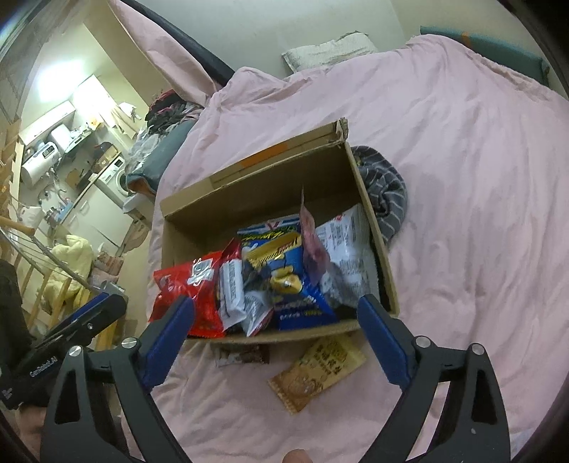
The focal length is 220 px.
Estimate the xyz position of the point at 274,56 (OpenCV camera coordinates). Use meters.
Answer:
(-0.007, -1.252, 1.145)

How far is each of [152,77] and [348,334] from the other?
1745 mm

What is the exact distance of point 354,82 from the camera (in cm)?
62.9

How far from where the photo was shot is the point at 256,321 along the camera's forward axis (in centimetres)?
23.5

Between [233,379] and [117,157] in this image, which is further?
[117,157]

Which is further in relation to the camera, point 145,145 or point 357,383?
point 145,145

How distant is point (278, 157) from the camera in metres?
0.40

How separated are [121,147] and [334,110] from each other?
9.706 feet

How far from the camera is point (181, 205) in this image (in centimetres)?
35.5

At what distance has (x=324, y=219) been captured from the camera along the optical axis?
0.993 ft

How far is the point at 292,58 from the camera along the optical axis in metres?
1.09

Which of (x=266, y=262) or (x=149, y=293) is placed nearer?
(x=266, y=262)

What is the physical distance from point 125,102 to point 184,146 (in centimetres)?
283.8

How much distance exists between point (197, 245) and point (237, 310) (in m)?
0.18

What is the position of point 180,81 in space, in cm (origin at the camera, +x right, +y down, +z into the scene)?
(-45.3, -74.1, 78.1)

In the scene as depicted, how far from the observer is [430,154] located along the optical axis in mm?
300

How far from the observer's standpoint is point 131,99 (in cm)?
215.4

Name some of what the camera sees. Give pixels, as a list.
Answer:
- pink bed (462,177)
